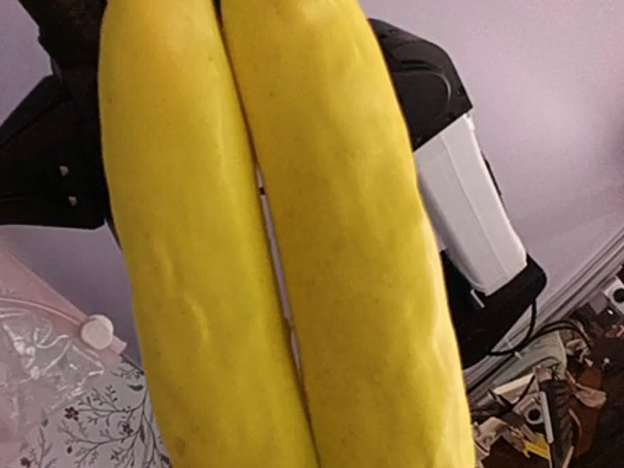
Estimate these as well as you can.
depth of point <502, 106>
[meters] Depth: 0.586 meters.
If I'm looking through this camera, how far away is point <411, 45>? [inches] Close to 9.5 inches.
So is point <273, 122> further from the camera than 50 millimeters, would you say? Yes.
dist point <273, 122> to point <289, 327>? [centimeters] About 4.1 centimeters, straight-line.
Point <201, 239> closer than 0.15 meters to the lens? Yes.
